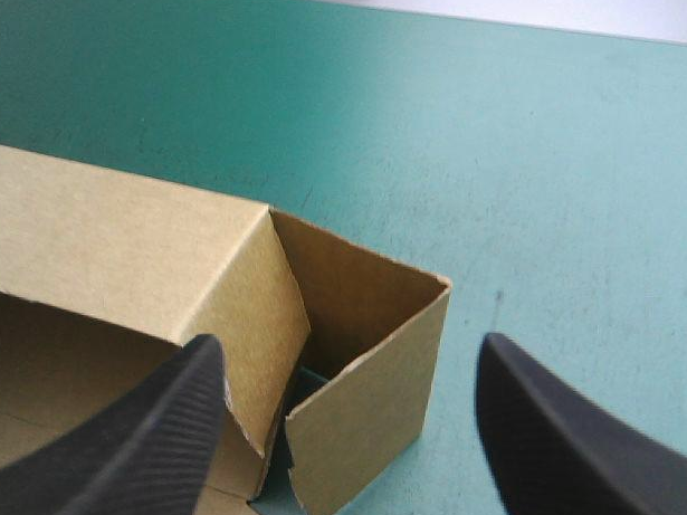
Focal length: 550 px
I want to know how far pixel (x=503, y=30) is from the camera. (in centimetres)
64.6 centimetres
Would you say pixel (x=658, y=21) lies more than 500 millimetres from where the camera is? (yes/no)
Yes
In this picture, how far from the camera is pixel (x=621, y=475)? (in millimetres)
71 millimetres
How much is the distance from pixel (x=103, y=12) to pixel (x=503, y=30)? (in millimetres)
498 millimetres
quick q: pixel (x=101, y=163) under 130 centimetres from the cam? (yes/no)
Yes
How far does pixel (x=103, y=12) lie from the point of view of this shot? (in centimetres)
69.0 centimetres
